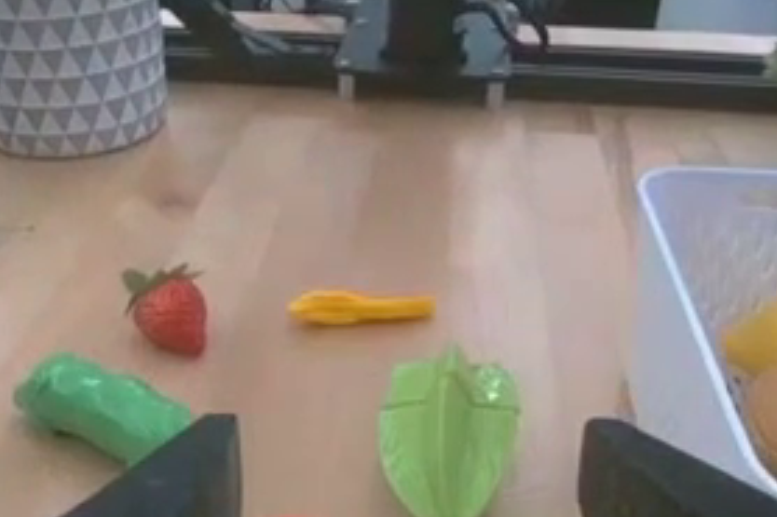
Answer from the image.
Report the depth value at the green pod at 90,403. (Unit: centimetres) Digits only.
34
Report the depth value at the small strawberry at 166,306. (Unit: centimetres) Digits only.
39
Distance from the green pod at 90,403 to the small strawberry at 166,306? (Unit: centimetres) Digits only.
7
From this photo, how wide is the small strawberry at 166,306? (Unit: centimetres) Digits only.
3
